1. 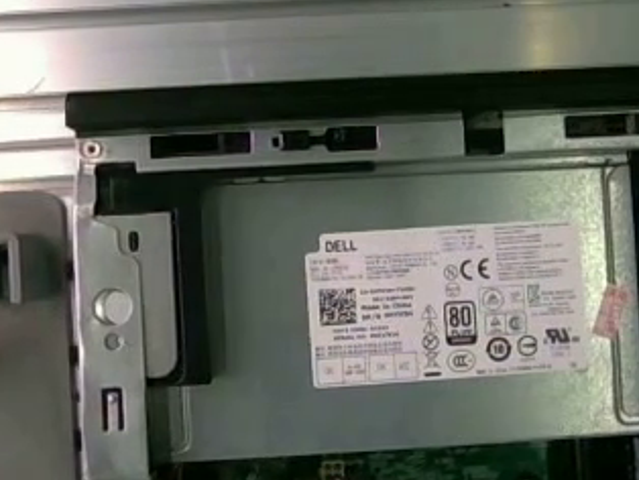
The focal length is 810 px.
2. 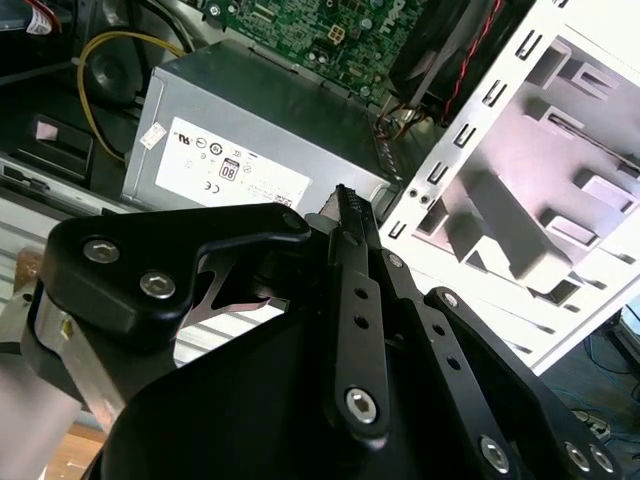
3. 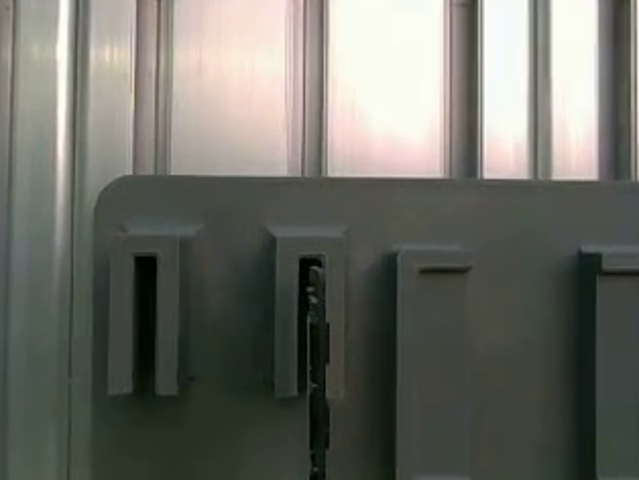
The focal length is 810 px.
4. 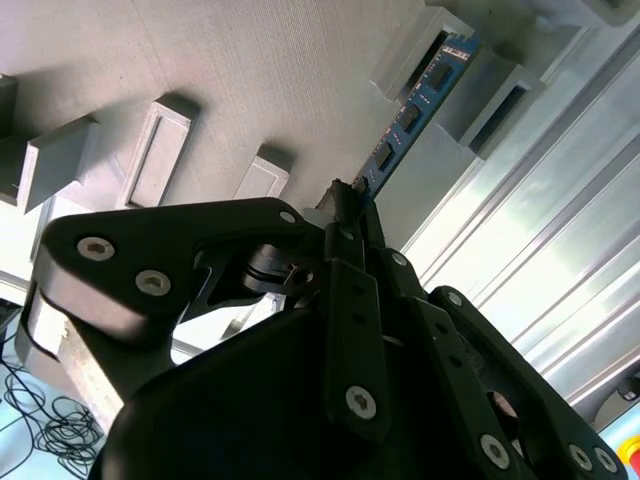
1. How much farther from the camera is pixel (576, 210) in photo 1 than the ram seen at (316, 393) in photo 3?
8.1 centimeters.
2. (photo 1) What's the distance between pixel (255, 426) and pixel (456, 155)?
Roughly 9.2 centimeters.
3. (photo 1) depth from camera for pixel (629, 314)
Roughly 23.3 centimeters.
